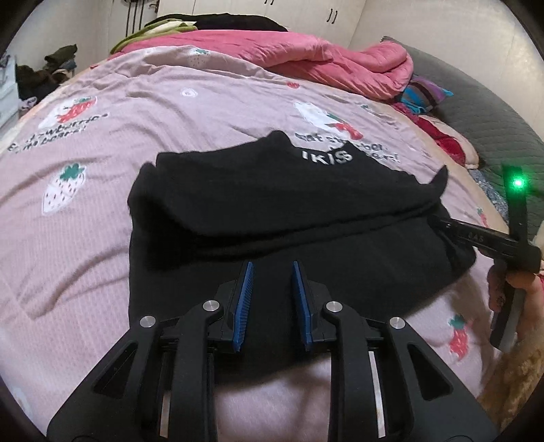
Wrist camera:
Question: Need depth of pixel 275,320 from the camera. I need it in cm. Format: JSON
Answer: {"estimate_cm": 11}

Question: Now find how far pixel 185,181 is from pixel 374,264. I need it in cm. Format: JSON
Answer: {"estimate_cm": 18}

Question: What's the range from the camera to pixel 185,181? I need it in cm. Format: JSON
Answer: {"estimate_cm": 17}

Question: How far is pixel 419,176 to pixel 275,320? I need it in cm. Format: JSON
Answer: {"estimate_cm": 42}

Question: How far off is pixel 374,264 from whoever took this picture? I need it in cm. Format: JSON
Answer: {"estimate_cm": 16}

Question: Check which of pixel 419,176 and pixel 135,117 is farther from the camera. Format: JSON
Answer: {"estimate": "pixel 419,176"}

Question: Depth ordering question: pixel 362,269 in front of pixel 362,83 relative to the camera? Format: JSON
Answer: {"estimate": true}

